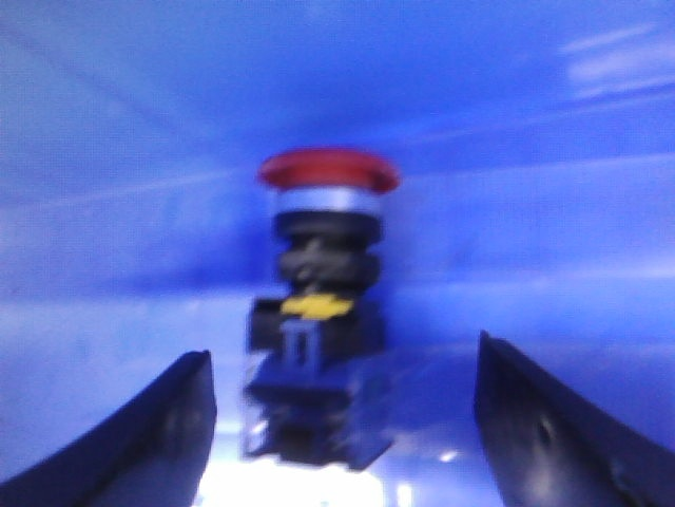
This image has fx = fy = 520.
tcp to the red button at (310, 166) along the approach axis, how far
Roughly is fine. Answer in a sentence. Along where the gripper points, the separation between its tips and the red button at (310, 166) is 3 cm.
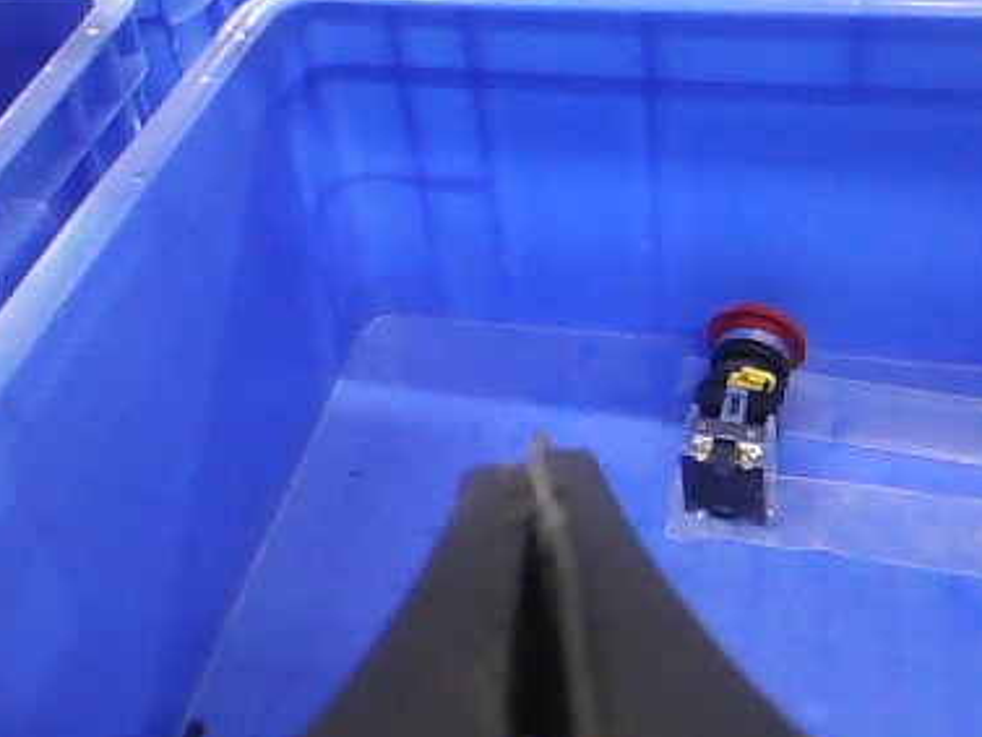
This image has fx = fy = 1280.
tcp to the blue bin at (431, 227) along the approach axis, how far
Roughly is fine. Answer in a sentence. Along where the gripper points, the separation between its tips and the blue bin at (431, 227) is 38 cm.
